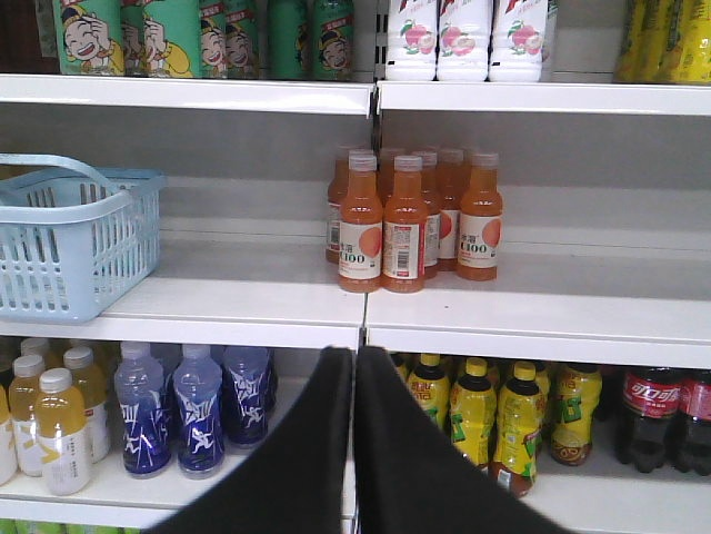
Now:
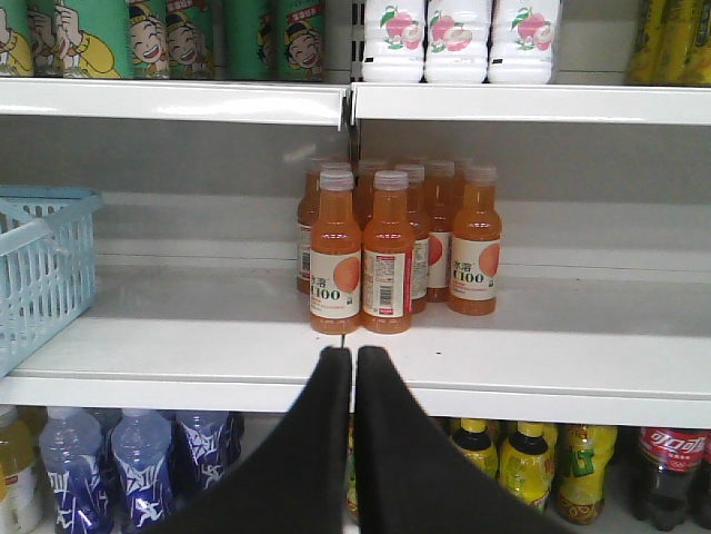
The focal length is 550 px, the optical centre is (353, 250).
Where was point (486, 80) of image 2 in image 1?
[487, 79]
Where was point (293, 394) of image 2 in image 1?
[327, 334]
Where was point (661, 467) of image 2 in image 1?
[641, 415]
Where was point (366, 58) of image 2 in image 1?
[388, 61]
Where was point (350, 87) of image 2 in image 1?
[376, 84]
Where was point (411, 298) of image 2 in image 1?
[424, 264]
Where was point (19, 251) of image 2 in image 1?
[110, 216]
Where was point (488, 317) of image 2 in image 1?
[490, 283]
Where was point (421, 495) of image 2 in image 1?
on the gripper
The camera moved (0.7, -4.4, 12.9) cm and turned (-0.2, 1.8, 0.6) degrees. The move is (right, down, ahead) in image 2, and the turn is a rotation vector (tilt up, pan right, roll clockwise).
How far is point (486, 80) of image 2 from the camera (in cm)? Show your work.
Same point in image 1: (487, 79)
Lens distortion: small
Without the rotation = (487, 79) rotated by (0.2, -1.8, -0.6) degrees = (467, 77)
Parallax in x = 467 - 486 = -19 px
Pixels from centre = 467 - 353 = 114 px
Depth = (focal length * move right - pixels from centre * move ahead) / parallax = (550 * 0.7 - 114 * 12.9) / (-19) = (385 - 1470.6) / (-19) = -1085.6 / (-19) = 57.1 cm
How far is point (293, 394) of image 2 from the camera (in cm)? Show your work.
Same point in image 1: (327, 334)
Lens distortion: small
Without the rotation = (327, 334) rotated by (0.2, -1.8, -0.6) degrees = (311, 333)
Parallax in y = 333 - 394 = -61 px
Pixels from centre = 333 - 250 = 83 px
Depth = (focal length * move down - pixels from centre * move ahead) / parallax = (550 * (-4.4) - 83 * 12.9) / (-61) = (-2420 - 1070.7) / (-61) = -3490.7 / (-61) = 57.2 cm
